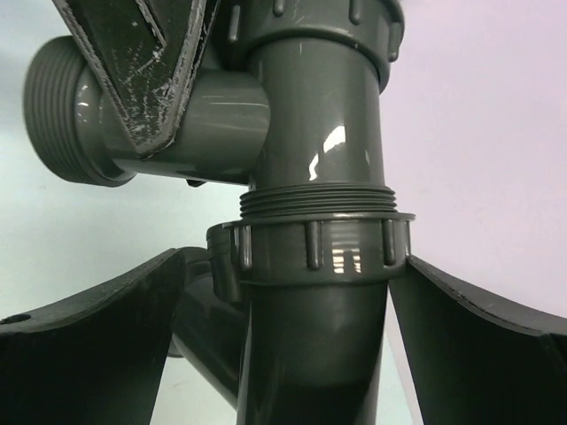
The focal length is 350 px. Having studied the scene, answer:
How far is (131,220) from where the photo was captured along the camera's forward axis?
433mm

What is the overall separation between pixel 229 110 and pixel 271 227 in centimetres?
4.0

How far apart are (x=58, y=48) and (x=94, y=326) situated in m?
0.088

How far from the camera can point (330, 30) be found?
0.105 meters

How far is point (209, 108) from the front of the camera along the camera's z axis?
109mm

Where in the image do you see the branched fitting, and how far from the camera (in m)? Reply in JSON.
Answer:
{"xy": [310, 115], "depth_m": 0.105}

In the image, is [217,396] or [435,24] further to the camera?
[435,24]

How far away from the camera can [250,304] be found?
0.115 m

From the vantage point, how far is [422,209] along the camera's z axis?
70.6cm

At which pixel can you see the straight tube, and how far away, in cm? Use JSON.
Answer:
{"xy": [310, 354], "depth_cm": 10.4}

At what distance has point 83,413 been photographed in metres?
0.078

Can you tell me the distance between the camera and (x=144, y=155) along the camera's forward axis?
0.361 feet

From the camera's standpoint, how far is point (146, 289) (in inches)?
4.27

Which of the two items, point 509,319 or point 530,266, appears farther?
point 530,266

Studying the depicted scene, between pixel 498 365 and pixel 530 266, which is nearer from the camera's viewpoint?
pixel 498 365

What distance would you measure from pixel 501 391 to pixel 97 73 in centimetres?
13.0

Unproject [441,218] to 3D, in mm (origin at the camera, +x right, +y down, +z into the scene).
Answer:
(310, 19, 677)

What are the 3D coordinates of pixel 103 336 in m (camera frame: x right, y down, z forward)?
(-0.044, 0.031, 0.083)
